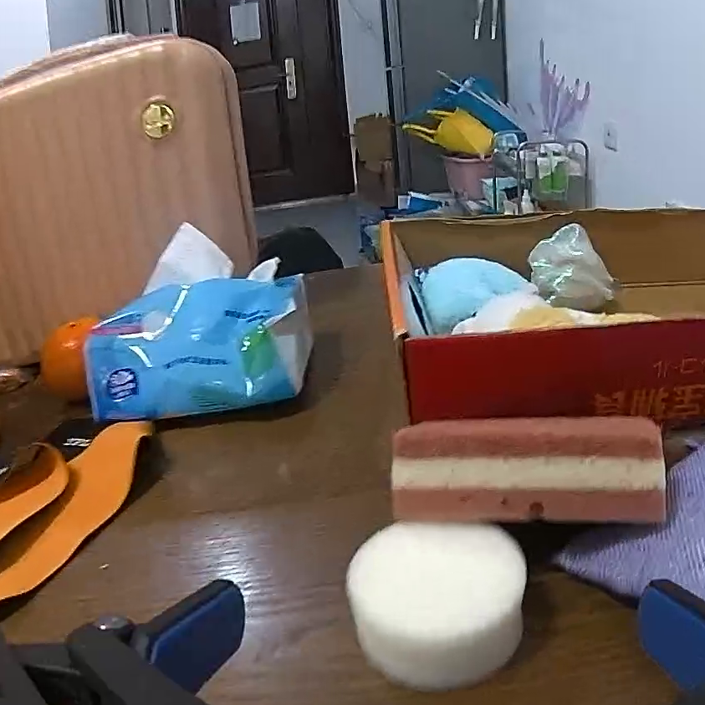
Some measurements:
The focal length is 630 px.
Asked to hand over the left-hand one of the two as seen in the picture, which would you give, the tissue pack or the pink-and-cream layered sponge at 527,472?
[A] the pink-and-cream layered sponge [B] the tissue pack
[B] the tissue pack
Someone sees this photo directly on a screen. Which half, right or left, should they look at to find the blue plush?
[A] left [B] right
[B] right
Dragging the blue plush to the right in the image: toward the centre or away from the centre?
[A] away from the centre [B] toward the centre
[A] away from the centre
In an unaltered print of this photo, which half, right or left, should you tell a friend to check for the part of the pale green bag at 569,268?
[A] right [B] left
[A] right
In the image, which direction should the tissue pack be nudged to increase its distance from the pink-and-cream layered sponge at 527,472, left or right?
[A] left [B] right
[A] left
Pushing the pink suitcase at 79,192 from its right side in the image, would it travel toward the middle or the edge of the photo?
[A] the edge [B] the middle
[A] the edge
